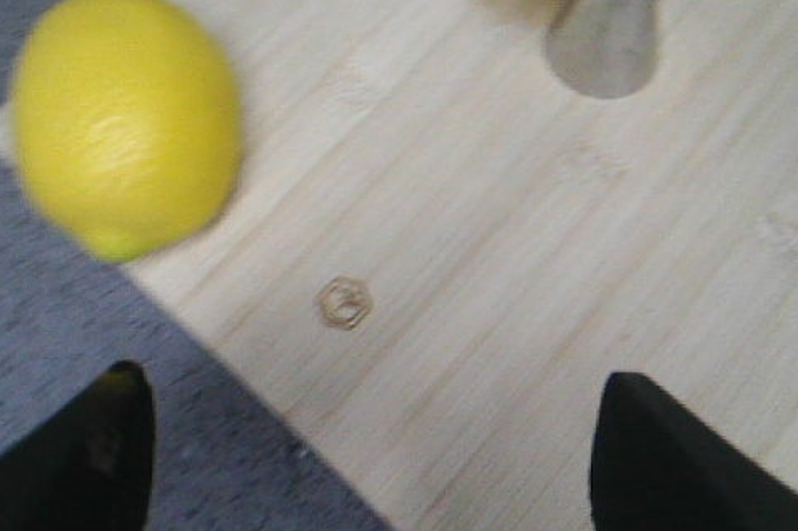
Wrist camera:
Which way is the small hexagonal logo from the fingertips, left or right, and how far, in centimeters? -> My estimate is 1.0 centimetres left.
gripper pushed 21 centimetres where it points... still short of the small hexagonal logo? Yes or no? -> no
